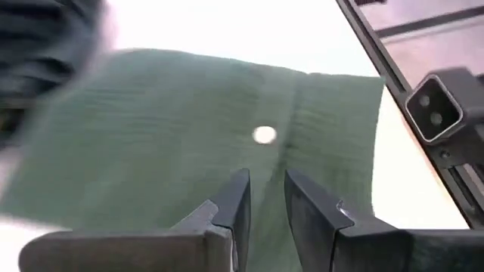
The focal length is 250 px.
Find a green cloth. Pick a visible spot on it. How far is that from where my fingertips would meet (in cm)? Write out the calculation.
Where the fingertips would meet: pixel (266, 180), depth ≈ 11.0 cm
Green cloth: pixel (140, 142), depth ≈ 23.7 cm
Forward = object depth - fingertip depth = 23.7 - 11.0 = 12.7 cm
Right of the fingertips ≈ -11.1 cm
Down from the fingertips ≈ -1.4 cm
Distance = √(forward² + right² + down²) = √(12.7² + (-11.1)² + (-1.4)²) = 16.9 cm
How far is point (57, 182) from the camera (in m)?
0.222
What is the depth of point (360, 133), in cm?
23.0
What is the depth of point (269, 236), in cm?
18.6
